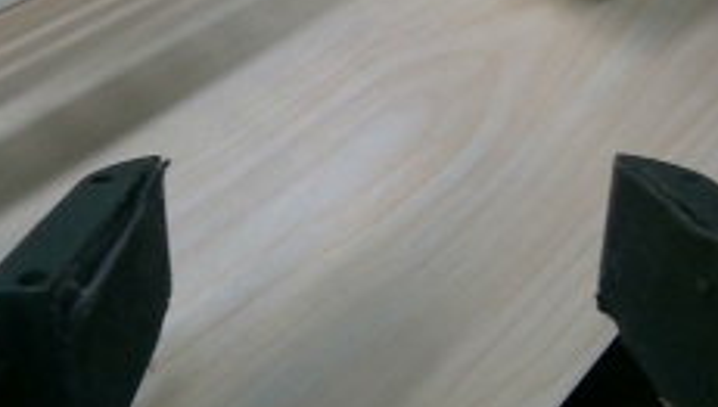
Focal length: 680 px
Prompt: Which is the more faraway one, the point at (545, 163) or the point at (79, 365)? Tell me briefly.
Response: The point at (545, 163), it's more distant.

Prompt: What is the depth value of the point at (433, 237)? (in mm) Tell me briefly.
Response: It's 142 mm away.

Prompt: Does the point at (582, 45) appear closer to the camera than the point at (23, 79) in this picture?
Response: no

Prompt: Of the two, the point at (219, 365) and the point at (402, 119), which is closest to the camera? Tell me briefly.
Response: It's the point at (219, 365).

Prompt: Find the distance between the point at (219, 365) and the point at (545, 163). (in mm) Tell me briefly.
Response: Estimated: 85 mm.

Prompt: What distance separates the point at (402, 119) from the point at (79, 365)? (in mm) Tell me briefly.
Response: The distance is about 102 mm.

